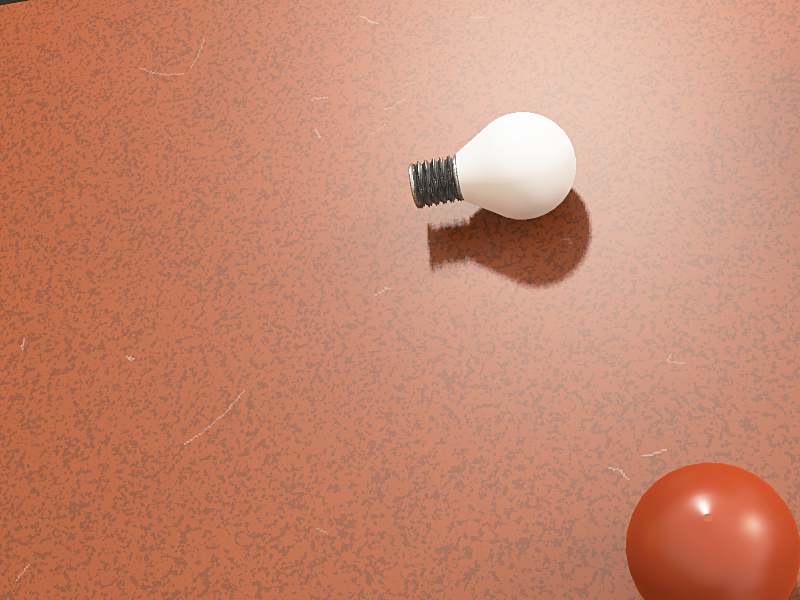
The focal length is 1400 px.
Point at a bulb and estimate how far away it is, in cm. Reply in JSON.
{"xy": [502, 169], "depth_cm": 38.6}
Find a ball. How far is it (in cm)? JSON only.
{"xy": [712, 537], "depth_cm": 30.8}
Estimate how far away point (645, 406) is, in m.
0.370
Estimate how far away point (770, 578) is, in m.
0.310
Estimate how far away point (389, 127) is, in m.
0.437
